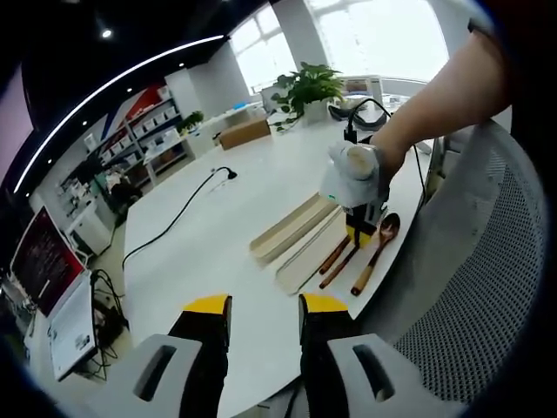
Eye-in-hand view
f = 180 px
Question: From where this photo was taken, how far away is the wooden spoon at pixel (376, 252) in centimetres? A rough figure will do.
Answer: Roughly 28cm from the viewpoint.

Question: Camera-wise, the potted plant at pixel (309, 91) or the point at (191, 198), which is closer?
Answer: Pretty sure it's the point at (191, 198).

Question: Compare the depth of the point at (312, 264) and the point at (255, 156); which is closer to the camera?
Answer: The point at (312, 264) is in front.

Question: How far does the point at (318, 144) lie from the point of view of this shot in centimetres? A rough figure will do.
Answer: About 70cm from the camera.

Question: Which is at a greater distance from the camera, the point at (224, 270) or the point at (187, 77)?
Answer: My answer is the point at (187, 77).

Question: Could you estimate how far the point at (161, 101) is from the camera in centimetres? A rough figure will do.
Answer: About 402cm.

Question: how far between the potted plant at pixel (309, 91) and the point at (224, 270)
I need it in centimetres. A rough figure will do.
Answer: My estimate is 96cm.

Question: How far would I have to move to get from the wooden spoon at pixel (376, 252) to the point at (191, 198) in a straight line in centimetres? A rough figure will do.
Answer: I get 58cm.

